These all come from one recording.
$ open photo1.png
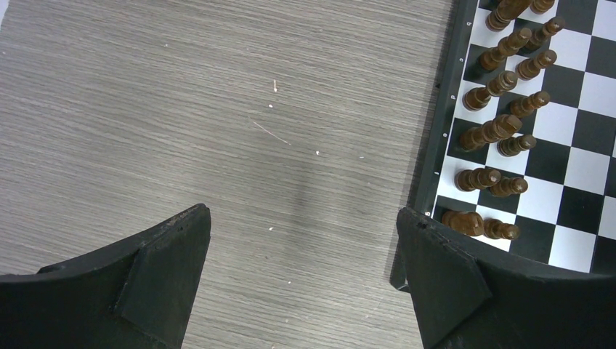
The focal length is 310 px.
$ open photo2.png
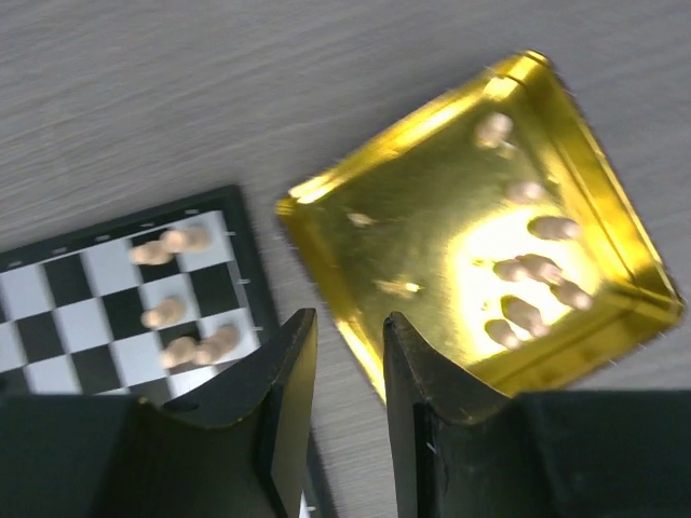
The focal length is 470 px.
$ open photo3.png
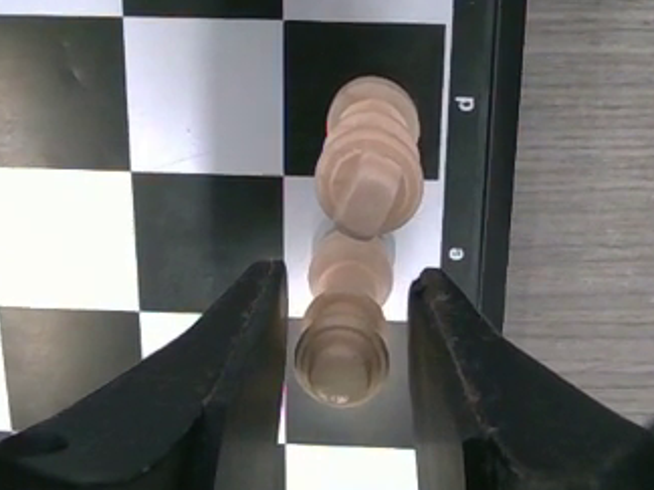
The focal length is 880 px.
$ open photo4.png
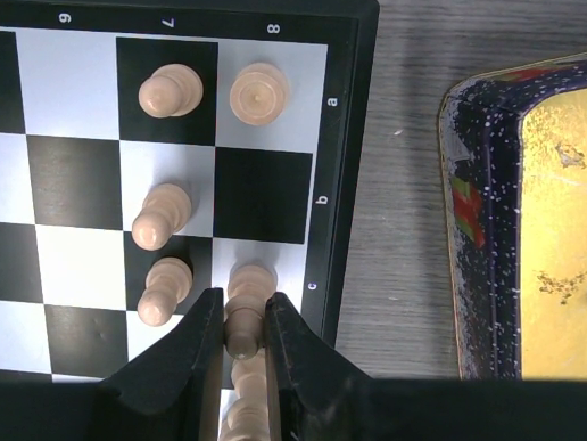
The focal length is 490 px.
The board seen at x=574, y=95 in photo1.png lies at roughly 24.7 cm from the camera.
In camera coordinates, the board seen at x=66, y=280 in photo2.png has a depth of 31.1 cm.
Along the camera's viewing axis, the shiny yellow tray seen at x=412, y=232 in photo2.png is 30.0 cm out.
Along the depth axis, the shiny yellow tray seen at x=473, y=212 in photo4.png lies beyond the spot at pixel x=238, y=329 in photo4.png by 2.1 cm.
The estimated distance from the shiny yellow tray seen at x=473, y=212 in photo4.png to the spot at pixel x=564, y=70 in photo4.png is 4.4 cm.
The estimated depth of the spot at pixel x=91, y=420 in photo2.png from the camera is 3.3 cm.
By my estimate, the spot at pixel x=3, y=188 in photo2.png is 32.7 cm from the camera.
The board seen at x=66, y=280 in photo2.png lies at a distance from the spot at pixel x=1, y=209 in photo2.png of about 7.6 cm.
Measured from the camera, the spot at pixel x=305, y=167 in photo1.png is 25.9 cm away.
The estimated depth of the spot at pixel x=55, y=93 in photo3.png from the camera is 17.7 cm.
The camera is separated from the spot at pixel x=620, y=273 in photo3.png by 19.9 cm.
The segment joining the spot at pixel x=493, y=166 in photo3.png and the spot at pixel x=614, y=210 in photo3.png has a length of 3.7 cm.
